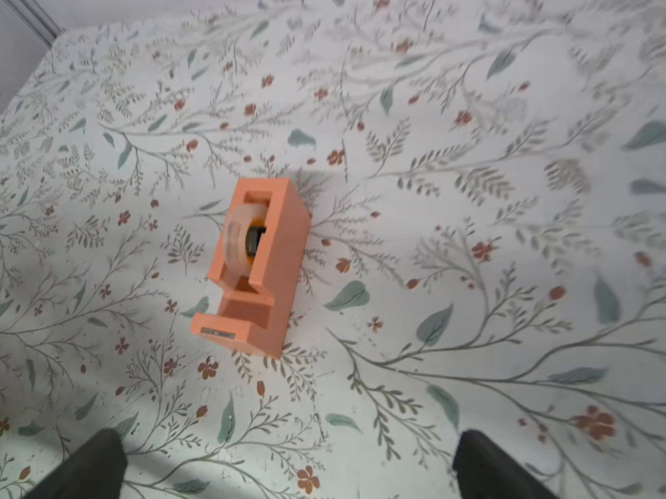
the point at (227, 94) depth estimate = 40 centimetres.
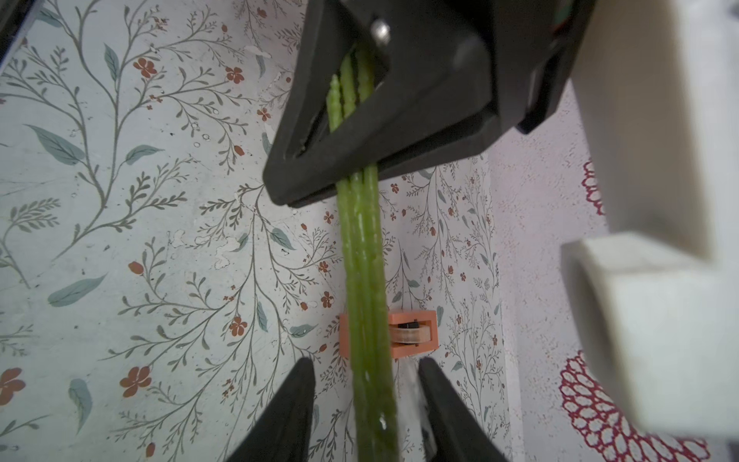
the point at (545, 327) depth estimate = 52 centimetres.
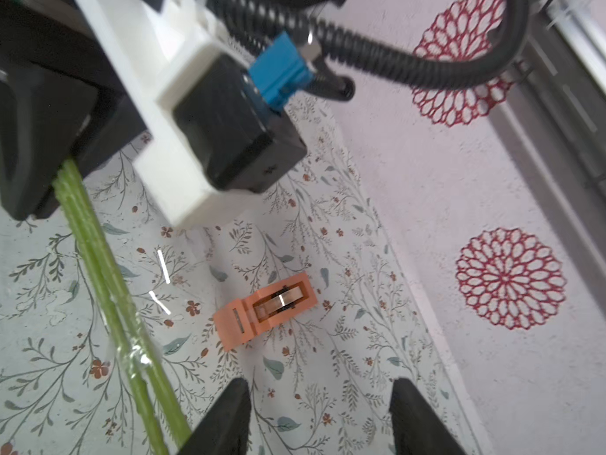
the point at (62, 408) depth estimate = 26 centimetres.
